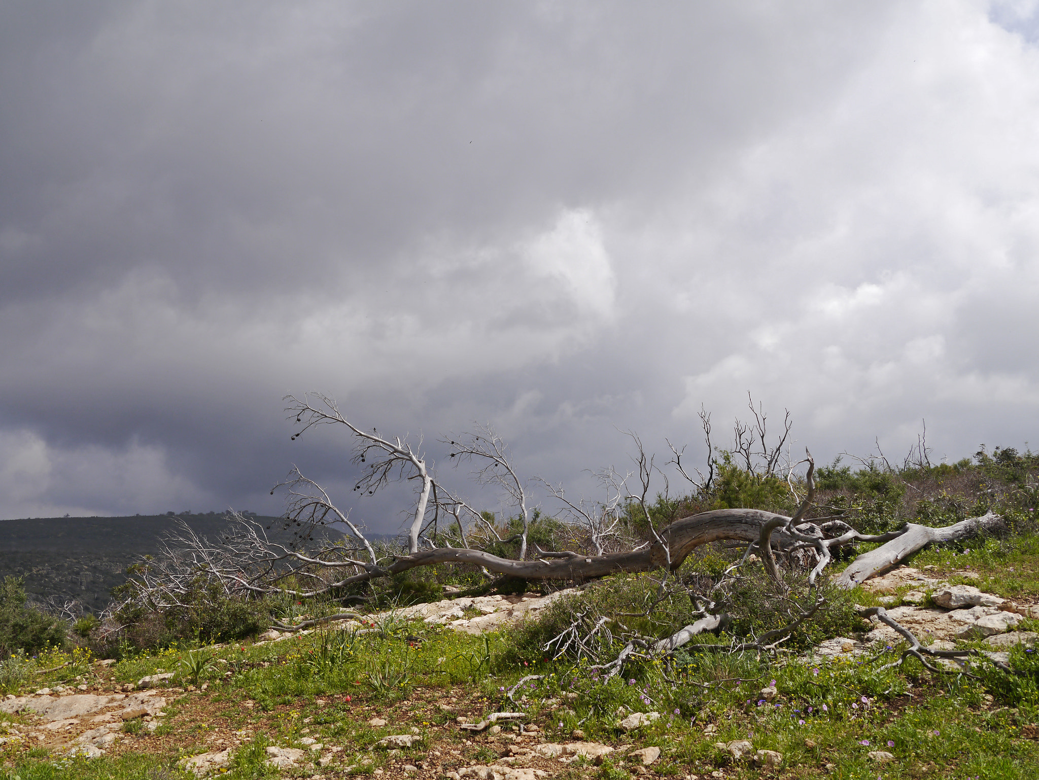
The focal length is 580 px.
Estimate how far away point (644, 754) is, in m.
4.46
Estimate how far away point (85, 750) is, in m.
5.64
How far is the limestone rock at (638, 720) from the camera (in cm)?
507.4
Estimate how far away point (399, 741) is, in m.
5.10
